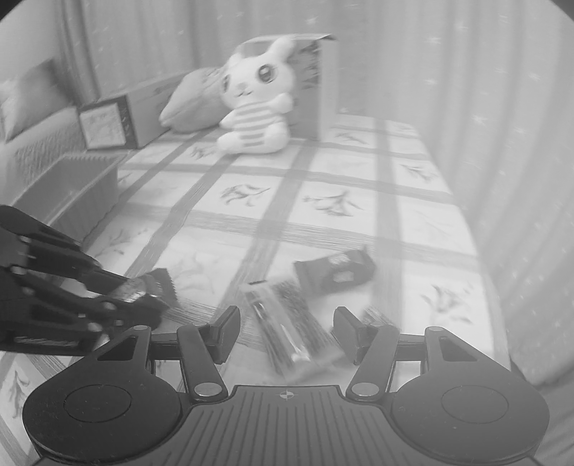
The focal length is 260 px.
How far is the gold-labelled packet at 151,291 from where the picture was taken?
171 mm
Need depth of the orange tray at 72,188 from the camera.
364 mm
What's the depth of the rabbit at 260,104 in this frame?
343 mm
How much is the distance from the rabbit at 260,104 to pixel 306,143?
113 mm
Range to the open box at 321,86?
371 mm
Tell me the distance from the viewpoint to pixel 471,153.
477 mm
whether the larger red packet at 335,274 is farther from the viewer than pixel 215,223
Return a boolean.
false
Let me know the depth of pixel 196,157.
414 mm
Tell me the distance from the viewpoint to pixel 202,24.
585 mm
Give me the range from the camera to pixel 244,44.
361 mm
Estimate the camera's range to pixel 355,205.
297 mm
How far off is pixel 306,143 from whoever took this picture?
427 mm
